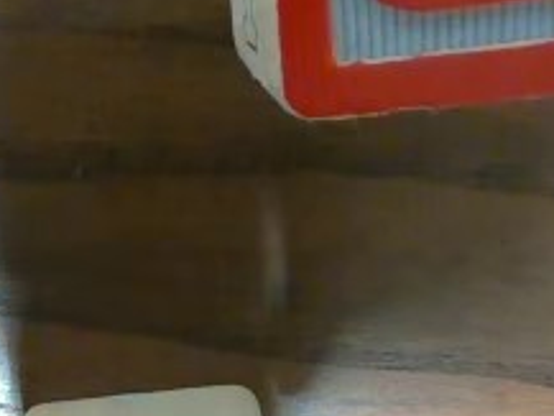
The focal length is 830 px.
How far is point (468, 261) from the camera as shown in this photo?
0.106 meters

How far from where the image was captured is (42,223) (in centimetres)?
9.5

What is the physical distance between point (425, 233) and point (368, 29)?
0.044 m

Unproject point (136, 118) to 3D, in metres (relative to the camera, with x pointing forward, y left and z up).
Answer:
(0.093, 0.016, 0.010)

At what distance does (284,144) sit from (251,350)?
2.7 cm

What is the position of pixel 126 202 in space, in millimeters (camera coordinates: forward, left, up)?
(96, 18, 1)

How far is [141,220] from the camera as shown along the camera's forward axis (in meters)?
0.097

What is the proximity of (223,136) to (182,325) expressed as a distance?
0.024m

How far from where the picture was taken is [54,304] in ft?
0.323

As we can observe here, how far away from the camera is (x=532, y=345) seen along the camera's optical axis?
0.111 metres

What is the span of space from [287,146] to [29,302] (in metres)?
0.036

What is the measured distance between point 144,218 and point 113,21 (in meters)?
0.023

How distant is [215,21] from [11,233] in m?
0.034

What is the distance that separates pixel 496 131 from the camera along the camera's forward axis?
0.331ft

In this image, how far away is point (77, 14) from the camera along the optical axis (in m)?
0.088

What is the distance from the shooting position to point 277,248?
0.101 metres

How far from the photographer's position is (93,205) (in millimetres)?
96

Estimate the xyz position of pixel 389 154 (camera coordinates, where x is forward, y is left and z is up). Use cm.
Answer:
(10.0, -1.2, 0.6)
